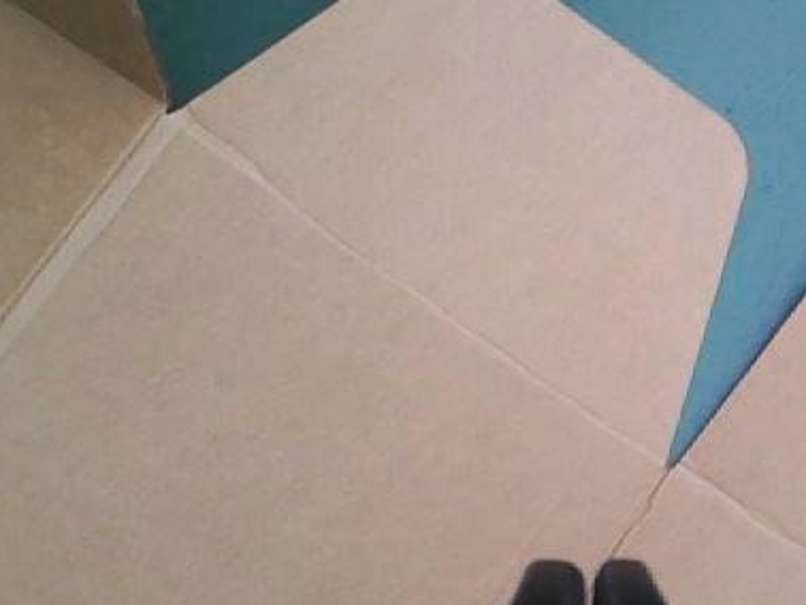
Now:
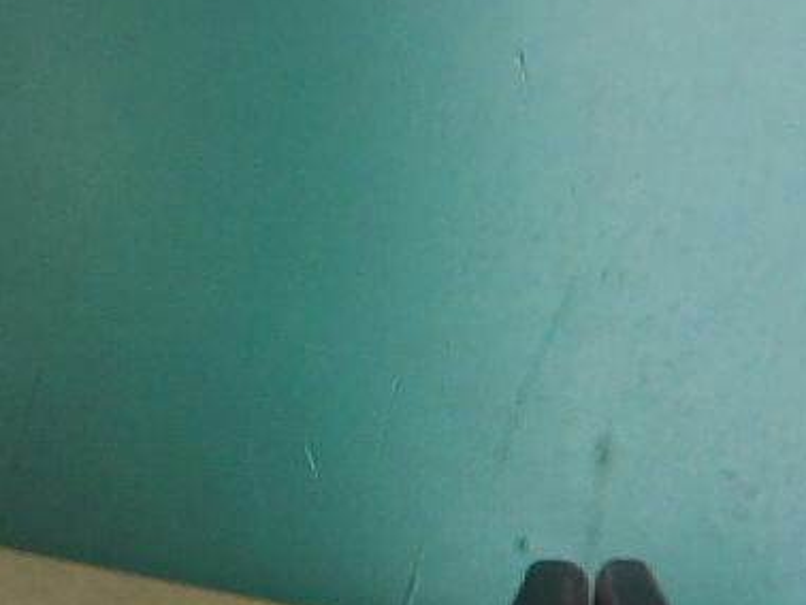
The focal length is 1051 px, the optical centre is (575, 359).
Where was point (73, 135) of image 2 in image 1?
out of view
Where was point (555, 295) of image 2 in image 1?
out of view
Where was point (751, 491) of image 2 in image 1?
out of view
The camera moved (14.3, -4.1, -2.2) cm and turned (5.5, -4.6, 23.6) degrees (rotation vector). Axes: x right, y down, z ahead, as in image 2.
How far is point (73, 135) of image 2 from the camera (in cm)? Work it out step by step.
Match in image 1: out of view, so can't triangulate
Estimated depth ≈ 38.1 cm
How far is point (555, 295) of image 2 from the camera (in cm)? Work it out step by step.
Match in image 1: out of view, so can't triangulate
Estimated depth ≈ 34.3 cm
